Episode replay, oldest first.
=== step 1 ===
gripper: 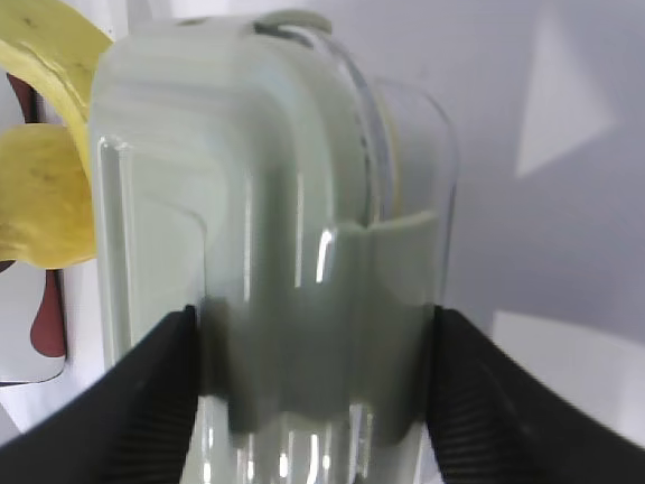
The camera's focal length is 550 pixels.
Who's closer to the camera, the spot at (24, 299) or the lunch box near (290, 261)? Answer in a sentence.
The lunch box near (290, 261) is nearer the lens.
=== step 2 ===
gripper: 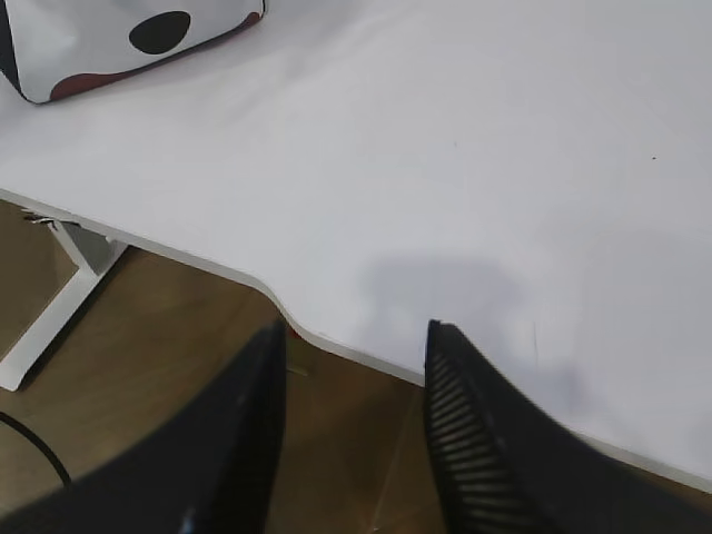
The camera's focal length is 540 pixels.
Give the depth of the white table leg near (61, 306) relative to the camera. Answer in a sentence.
That's 1223 mm.
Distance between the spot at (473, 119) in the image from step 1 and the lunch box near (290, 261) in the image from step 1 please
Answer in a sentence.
My estimate is 68 mm.
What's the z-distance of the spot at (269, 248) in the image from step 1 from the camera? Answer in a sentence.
Its depth is about 94 mm.
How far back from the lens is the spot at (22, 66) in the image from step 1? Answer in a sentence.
That's 216 mm.
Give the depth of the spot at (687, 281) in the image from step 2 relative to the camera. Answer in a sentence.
I'd say 370 mm.
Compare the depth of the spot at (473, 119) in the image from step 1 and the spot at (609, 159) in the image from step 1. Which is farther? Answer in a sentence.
The spot at (473, 119) in the image from step 1 is more distant.
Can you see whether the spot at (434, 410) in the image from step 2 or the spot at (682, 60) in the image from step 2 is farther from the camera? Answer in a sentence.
The spot at (682, 60) in the image from step 2 lies farther out.
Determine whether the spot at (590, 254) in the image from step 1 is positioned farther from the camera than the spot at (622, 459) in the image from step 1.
Yes.
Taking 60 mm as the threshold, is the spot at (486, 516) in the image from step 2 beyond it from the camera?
Yes.
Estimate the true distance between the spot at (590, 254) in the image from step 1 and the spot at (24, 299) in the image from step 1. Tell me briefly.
Looks like 350 mm.
